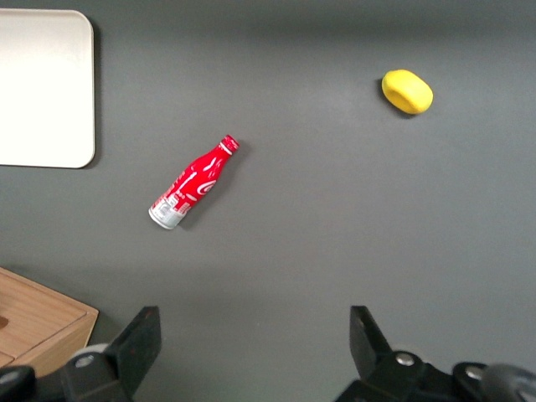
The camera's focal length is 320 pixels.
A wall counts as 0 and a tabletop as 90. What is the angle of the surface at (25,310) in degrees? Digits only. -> 13
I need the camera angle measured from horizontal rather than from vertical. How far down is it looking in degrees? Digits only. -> 84
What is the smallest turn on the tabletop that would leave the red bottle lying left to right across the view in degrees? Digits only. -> 47
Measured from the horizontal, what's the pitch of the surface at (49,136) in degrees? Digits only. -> 0
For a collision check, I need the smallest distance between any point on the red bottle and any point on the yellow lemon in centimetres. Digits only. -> 25.2
